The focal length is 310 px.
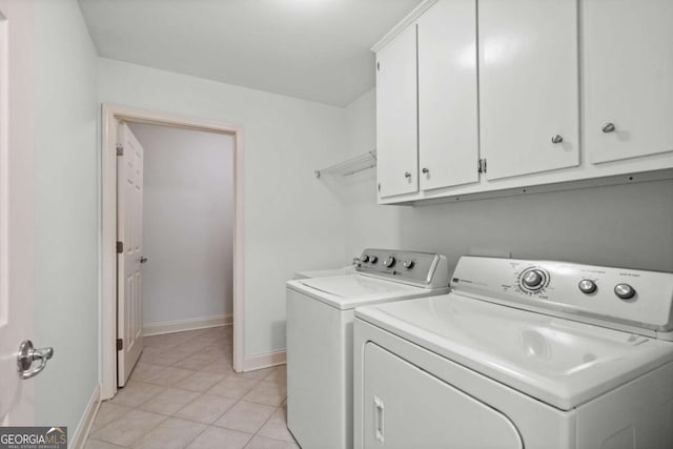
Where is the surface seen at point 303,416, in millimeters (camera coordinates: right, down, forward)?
(-168, 978, 1558)

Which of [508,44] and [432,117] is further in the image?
[432,117]

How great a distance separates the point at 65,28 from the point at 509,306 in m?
2.34

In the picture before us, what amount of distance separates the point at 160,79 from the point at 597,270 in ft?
9.27

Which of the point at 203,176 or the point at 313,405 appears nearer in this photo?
the point at 313,405

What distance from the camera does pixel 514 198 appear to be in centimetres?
153

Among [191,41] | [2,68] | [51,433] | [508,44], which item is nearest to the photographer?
[2,68]

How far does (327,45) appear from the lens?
2.00 meters

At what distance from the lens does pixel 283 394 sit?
7.18 ft

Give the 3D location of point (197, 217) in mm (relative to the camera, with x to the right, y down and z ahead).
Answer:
(-1675, -88, 3686)

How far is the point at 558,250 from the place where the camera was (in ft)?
4.40

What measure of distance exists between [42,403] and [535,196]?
2218 mm

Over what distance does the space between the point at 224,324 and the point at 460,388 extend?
11.5 ft

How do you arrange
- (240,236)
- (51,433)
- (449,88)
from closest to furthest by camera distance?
(51,433), (449,88), (240,236)

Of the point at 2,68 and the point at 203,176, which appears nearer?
the point at 2,68

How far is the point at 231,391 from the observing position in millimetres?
2223

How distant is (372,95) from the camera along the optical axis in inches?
103

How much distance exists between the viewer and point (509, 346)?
2.65 ft

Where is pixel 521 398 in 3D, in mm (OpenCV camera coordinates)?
(385, 362, 640)

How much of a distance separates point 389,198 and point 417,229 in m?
0.42

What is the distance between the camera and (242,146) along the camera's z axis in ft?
8.45

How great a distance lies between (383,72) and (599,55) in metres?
1.13

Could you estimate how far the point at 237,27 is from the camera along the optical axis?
71.7 inches
